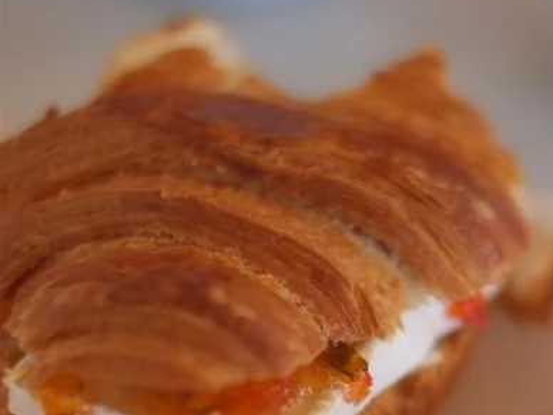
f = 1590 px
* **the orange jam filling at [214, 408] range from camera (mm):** 304
